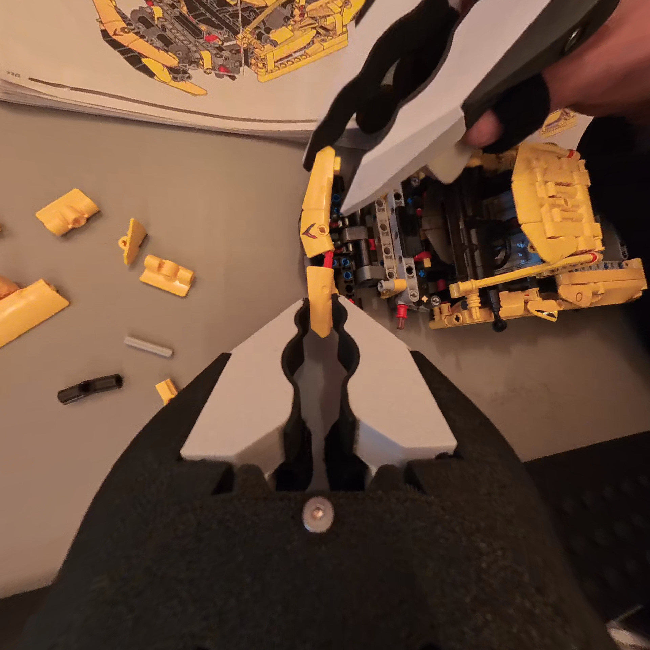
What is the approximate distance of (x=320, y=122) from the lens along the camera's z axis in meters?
0.14

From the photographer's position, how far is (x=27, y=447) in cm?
12.9

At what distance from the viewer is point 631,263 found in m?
0.19

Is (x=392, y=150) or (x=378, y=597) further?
(x=392, y=150)

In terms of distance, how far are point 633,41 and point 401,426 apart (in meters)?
0.18

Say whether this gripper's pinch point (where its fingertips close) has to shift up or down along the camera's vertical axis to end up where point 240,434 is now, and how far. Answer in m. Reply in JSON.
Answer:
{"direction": "down", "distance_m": 0.042}

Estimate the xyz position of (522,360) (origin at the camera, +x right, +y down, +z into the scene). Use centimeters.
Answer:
(16.2, 2.9, 22.3)

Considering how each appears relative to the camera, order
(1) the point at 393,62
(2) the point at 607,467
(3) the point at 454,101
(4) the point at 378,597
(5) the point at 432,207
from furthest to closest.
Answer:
1. (2) the point at 607,467
2. (5) the point at 432,207
3. (1) the point at 393,62
4. (3) the point at 454,101
5. (4) the point at 378,597

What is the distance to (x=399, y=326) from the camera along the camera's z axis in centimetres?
18.1

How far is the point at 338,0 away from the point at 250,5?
0.193 feet

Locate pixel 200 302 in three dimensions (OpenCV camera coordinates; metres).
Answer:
(-0.072, -0.013, 0.159)

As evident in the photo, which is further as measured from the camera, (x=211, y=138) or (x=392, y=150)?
(x=211, y=138)

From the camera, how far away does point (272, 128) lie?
0.578 ft

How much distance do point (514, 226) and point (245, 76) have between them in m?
0.20

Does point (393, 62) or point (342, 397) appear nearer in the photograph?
point (342, 397)

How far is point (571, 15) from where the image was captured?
0.09 m

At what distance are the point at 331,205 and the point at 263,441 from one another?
138 millimetres

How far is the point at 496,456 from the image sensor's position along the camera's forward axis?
0.06 metres

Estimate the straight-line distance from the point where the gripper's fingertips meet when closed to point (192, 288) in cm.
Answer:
7.7

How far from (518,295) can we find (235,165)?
0.638 ft

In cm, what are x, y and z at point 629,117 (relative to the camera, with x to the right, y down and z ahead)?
(17.0, -11.6, 15.2)

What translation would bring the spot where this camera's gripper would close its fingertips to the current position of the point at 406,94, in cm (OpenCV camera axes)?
(4.7, -11.8, 0.4)

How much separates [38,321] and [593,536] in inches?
14.37

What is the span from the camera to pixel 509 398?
8.46 inches

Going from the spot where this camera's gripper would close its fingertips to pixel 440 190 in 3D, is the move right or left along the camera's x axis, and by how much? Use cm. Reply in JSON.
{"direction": "right", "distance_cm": 7.2}

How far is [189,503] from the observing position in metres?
0.05

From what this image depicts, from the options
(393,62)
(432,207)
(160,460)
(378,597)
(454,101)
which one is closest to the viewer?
(378,597)
